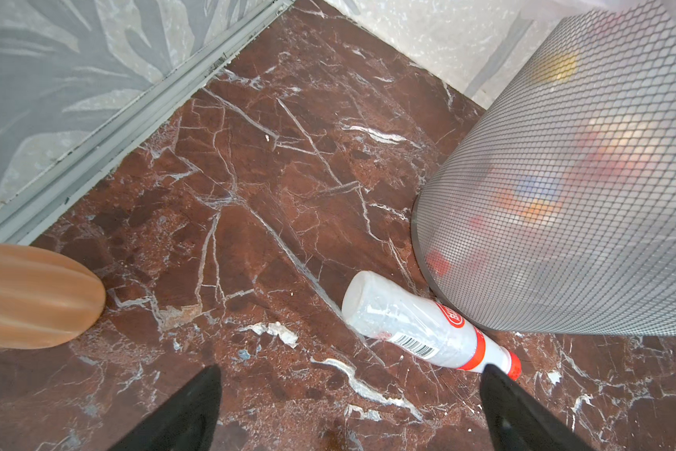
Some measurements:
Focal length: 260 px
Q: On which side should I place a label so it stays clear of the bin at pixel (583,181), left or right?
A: left
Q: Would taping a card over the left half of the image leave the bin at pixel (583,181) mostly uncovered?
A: yes
